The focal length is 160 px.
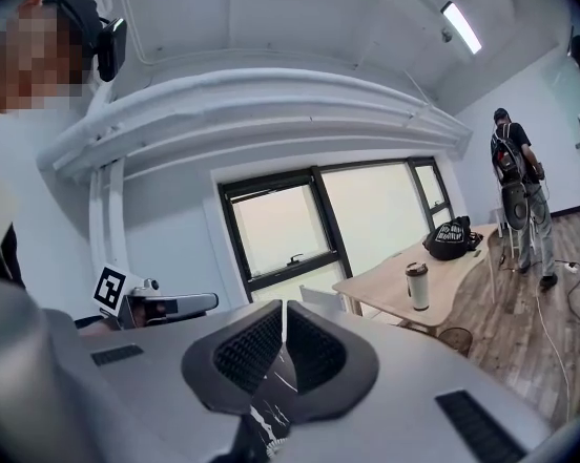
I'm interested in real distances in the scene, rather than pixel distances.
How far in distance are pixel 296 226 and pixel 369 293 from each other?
869 mm

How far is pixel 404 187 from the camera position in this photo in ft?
6.428

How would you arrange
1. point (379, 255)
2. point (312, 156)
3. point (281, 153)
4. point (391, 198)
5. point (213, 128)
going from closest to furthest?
point (213, 128), point (281, 153), point (312, 156), point (379, 255), point (391, 198)

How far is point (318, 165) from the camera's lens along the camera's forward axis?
5.077 ft

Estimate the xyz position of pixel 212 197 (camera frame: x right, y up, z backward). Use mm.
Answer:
(-526, 227, -1003)

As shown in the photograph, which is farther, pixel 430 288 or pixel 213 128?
pixel 213 128

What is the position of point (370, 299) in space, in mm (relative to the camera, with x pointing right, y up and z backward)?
(425, -364, -760)

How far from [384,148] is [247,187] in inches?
60.03

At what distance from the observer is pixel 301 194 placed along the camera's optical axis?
5.024 feet

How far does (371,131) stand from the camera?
4.825 ft

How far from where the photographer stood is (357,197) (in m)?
1.698

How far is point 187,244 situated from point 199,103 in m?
0.859

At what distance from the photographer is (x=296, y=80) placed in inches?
26.69

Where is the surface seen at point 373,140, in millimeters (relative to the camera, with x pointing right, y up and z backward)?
(923, 996, -1479)

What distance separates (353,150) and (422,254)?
1.107m

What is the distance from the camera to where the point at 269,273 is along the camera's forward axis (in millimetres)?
1344

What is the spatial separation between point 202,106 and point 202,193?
55.7 centimetres

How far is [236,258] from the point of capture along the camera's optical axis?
1.257 m

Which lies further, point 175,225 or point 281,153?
point 281,153

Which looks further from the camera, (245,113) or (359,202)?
(359,202)

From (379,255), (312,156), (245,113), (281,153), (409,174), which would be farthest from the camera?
(409,174)

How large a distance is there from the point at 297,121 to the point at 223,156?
0.657 metres

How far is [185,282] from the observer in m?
0.888
